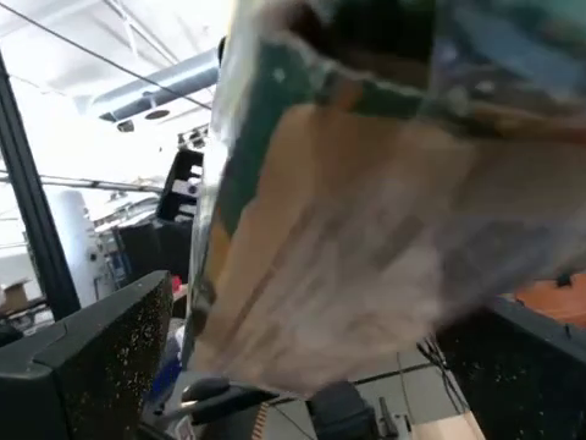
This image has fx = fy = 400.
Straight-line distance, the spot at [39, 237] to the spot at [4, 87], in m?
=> 0.208 m
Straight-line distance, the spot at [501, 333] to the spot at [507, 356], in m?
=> 0.004 m
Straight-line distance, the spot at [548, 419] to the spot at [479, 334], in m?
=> 0.020 m
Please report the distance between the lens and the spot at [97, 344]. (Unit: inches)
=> 2.6 in
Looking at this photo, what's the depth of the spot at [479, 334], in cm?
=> 8.7 cm
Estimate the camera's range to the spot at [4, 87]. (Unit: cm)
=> 50.5 cm
